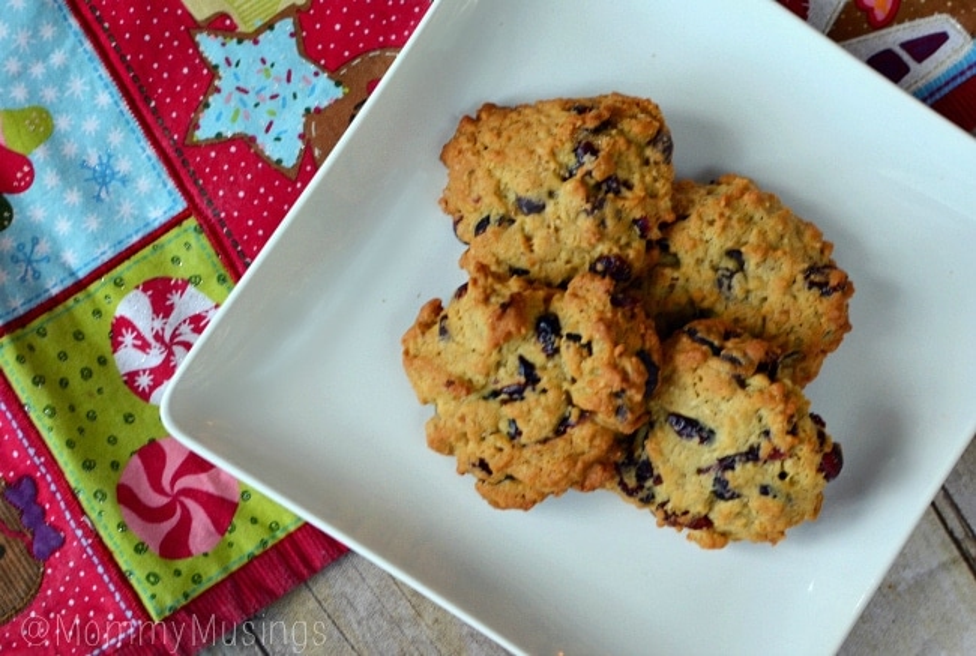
The stack of cookies lies at roughly 359 mm from the camera.
The actual distance between the oatmeal cookie at (532, 382) and the stack of cookies at (628, 328) is close to 29 mm.
In camera coordinates, the point at (334, 346) has a depth of 401 mm.
The oatmeal cookie at (532, 382) is at a depth of 364 mm.
The distance separating the point at (724, 464) and the point at (368, 218) is roughly 126 mm.
Judging by eye, the point at (724, 464) is 364 mm from the camera.
